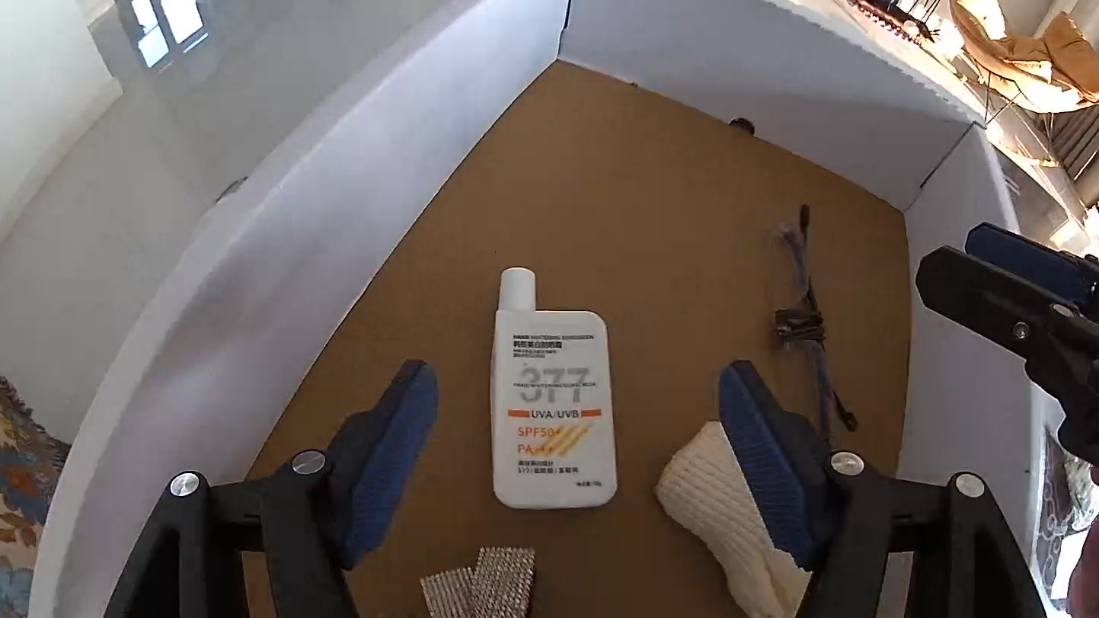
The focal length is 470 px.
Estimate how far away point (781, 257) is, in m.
0.24
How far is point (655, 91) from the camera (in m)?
0.30
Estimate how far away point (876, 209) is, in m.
0.27
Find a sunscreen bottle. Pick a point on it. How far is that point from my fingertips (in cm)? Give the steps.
Where the fingertips would meet: pixel (572, 369), depth: about 13.1 cm
Sunscreen bottle: pixel (553, 404), depth: about 17.3 cm
Forward = object depth - fingertip depth = 17.3 - 13.1 = 4.2 cm
Right of the fingertips: about -0.8 cm
Down from the fingertips: about 2.6 cm
Total distance = sqrt(forward^2 + right^2 + down^2) = sqrt(4.2^2 + (-0.8)^2 + 2.6^2) = 5.0 cm
